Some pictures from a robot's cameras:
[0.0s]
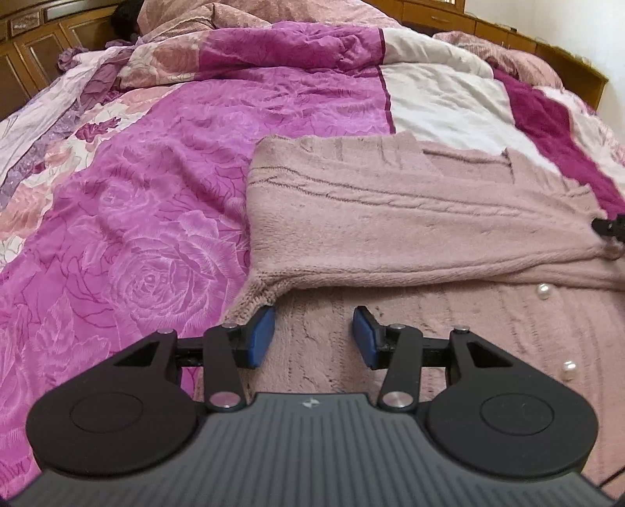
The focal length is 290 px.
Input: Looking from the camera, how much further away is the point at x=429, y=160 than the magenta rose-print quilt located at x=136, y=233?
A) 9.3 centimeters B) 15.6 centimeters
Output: A)
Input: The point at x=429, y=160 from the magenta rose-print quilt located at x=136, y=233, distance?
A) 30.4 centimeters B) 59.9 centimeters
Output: A)
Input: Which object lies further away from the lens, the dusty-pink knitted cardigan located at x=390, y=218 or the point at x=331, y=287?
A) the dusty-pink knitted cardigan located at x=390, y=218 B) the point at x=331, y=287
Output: A)
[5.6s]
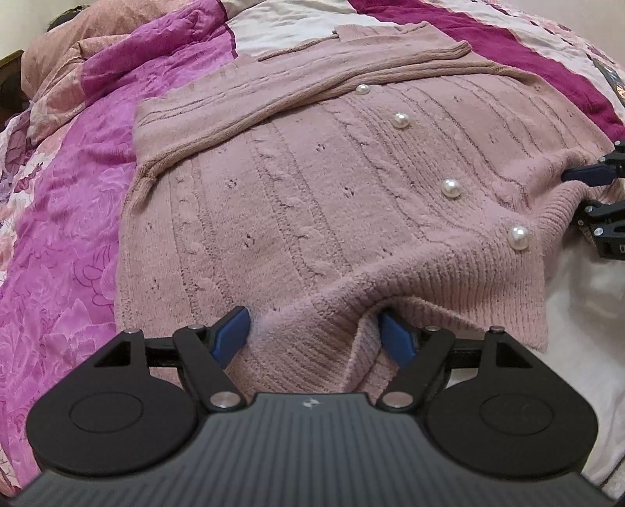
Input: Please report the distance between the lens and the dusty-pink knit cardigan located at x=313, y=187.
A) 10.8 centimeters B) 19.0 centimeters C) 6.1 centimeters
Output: B)
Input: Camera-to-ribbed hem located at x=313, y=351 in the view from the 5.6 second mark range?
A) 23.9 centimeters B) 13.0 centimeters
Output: B)
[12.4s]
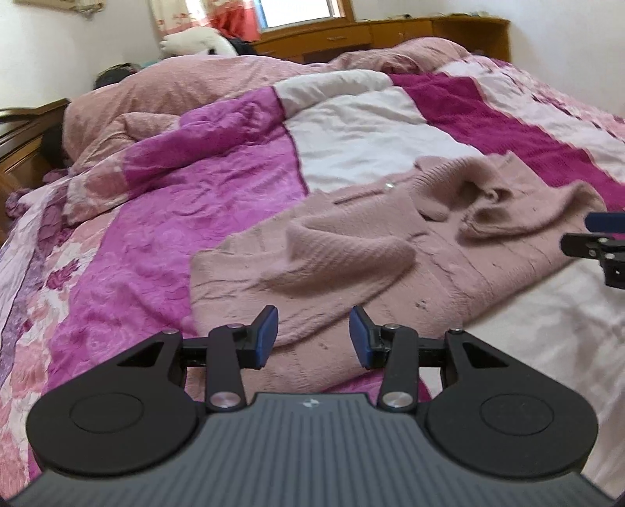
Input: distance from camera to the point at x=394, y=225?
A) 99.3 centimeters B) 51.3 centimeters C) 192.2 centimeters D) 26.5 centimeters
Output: D)
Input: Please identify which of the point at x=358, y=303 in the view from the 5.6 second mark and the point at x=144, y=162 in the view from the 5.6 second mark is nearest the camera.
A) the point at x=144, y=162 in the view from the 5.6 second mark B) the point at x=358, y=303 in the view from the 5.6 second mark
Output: B)
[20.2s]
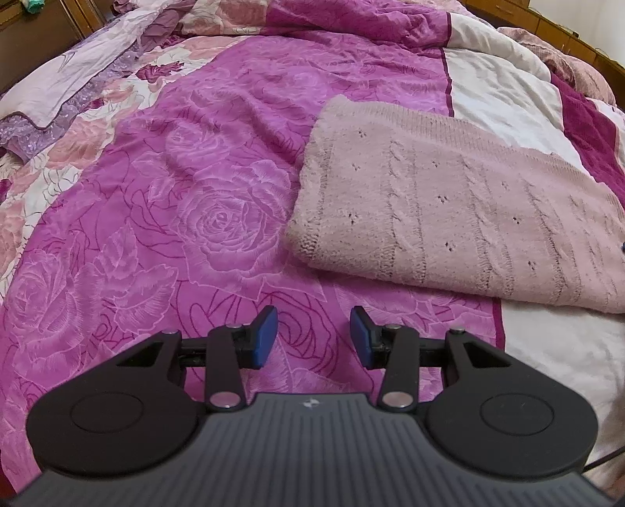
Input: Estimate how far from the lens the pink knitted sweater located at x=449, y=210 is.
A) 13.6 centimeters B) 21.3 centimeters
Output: B)
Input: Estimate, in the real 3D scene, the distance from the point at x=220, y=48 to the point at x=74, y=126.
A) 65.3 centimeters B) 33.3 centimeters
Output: B)
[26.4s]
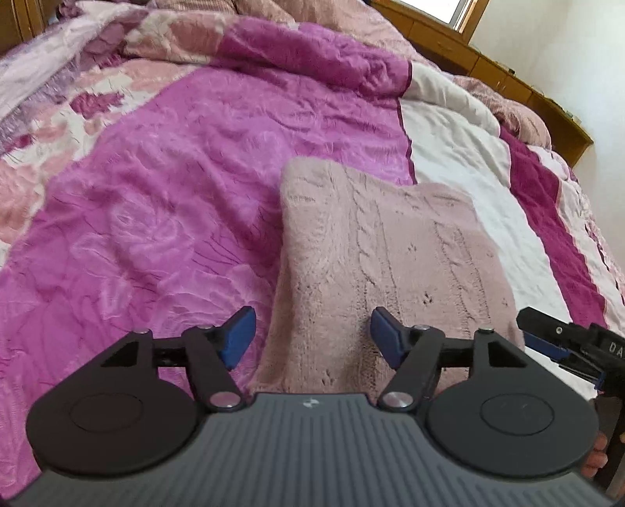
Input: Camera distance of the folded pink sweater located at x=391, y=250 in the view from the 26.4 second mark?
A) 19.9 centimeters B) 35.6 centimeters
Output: A)
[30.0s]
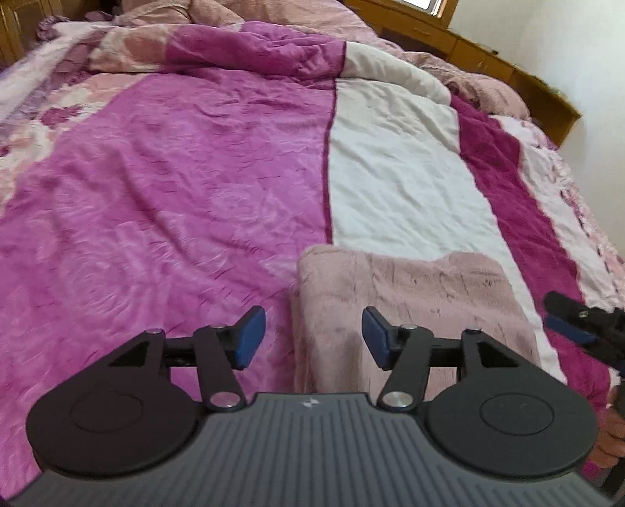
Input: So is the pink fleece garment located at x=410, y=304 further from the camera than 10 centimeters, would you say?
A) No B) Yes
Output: B)
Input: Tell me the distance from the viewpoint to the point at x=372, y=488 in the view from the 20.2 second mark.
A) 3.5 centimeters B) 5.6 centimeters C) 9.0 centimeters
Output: A)
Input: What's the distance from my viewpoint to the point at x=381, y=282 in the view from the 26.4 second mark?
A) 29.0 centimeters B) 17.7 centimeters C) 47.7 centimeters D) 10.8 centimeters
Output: B)
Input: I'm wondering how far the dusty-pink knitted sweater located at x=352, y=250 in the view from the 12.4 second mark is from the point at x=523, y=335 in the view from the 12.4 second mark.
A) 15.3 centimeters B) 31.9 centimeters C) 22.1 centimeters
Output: A)
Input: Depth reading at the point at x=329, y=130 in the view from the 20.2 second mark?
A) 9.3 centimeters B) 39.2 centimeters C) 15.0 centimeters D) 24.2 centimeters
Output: D)
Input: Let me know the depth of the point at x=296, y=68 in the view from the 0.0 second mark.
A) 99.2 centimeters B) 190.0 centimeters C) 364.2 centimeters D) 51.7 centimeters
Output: D)
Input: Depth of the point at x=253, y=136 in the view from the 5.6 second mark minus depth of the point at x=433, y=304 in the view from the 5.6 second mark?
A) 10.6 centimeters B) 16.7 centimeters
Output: A)
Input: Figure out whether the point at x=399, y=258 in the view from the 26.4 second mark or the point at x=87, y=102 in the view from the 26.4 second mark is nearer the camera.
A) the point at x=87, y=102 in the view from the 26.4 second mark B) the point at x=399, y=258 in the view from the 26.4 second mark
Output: B)
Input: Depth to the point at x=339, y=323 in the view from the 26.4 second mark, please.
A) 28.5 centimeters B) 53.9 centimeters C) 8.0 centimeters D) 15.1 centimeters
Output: D)
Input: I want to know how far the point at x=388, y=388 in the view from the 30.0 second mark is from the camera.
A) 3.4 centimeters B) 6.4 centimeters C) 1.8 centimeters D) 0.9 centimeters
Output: B)
